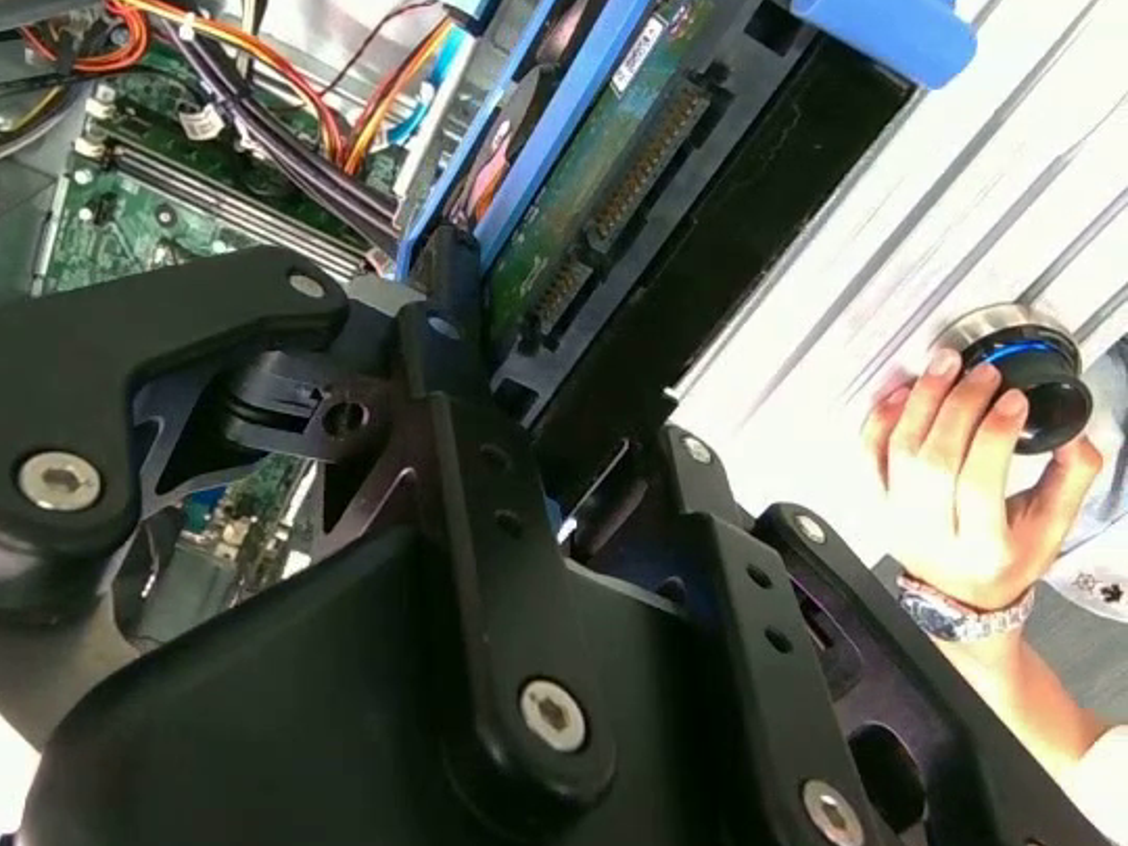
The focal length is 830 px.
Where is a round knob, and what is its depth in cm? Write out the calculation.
Pixel: (1028, 377)
Opposite edges: (981, 307), (1074, 436)
Size in the image = √((1074 − 981)² + (436 − 307)²) = 159 px
True size ≈ 7.5 cm
Depth = focal length × true size ÷ size in the image = 830 × 7.5 ÷ 159 = 39.2 cm
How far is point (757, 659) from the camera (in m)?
0.081
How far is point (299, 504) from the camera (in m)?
0.410
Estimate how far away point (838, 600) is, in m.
0.109
